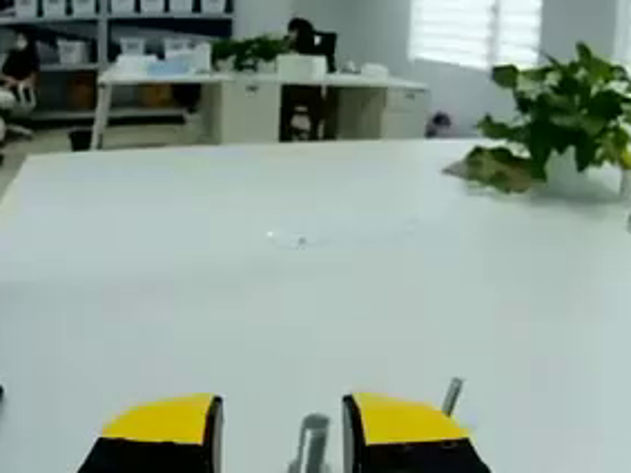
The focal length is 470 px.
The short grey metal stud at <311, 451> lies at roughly 11.7 in from the camera.
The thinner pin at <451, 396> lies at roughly 13.9 in from the camera.
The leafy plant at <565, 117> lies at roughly 34.9 in from the camera.
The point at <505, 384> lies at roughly 17.0 in from the camera.
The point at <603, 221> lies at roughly 34.9 in from the camera.
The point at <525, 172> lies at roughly 38.6 in from the camera.
